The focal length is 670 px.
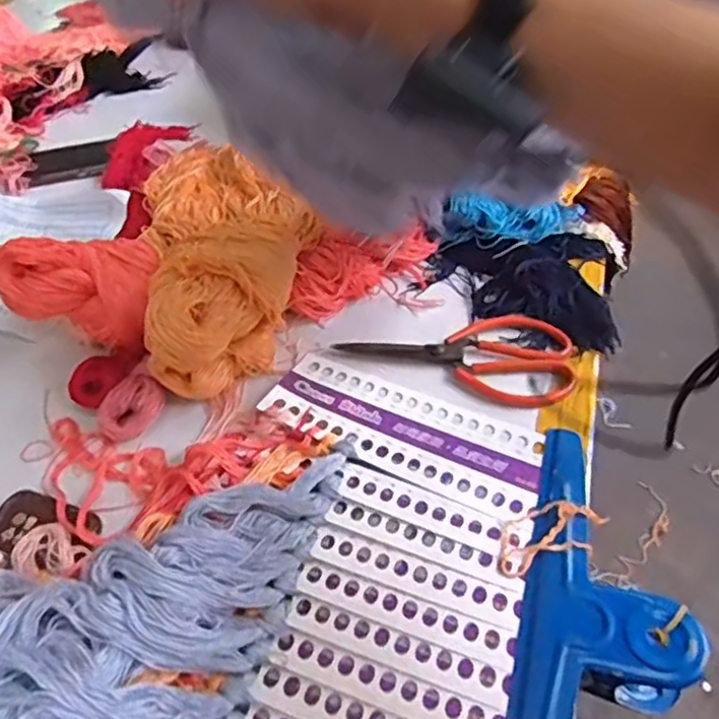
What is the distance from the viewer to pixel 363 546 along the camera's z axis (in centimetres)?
47.1

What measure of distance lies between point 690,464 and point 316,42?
3.798 ft

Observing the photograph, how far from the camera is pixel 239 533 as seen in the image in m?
0.455

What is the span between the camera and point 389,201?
483mm

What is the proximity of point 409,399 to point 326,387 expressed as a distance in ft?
0.234

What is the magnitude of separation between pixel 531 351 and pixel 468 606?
0.754 ft

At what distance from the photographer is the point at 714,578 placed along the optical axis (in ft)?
3.735

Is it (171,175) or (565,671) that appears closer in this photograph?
(565,671)

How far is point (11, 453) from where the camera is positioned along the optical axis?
54.2 centimetres

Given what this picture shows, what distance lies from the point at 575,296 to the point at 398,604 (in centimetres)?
33.5

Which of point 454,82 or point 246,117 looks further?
point 246,117

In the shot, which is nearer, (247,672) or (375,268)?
(247,672)

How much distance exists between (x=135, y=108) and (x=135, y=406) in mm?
638

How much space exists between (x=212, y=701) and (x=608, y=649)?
23.5 cm

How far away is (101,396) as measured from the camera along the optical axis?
0.557 metres

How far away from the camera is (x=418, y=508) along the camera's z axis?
0.491m

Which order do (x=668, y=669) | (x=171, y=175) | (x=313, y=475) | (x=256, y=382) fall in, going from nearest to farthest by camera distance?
(x=668, y=669), (x=313, y=475), (x=256, y=382), (x=171, y=175)

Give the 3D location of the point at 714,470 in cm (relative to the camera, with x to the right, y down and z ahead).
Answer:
(65.8, 20.3, 126.1)

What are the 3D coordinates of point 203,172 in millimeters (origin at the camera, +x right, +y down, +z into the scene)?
(-172, -207, 723)

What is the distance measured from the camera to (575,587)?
1.455ft

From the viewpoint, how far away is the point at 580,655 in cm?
41.7

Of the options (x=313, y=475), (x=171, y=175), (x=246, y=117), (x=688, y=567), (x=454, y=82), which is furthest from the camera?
(x=688, y=567)

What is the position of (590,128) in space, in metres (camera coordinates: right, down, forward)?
(0.122, -0.122, 0.346)
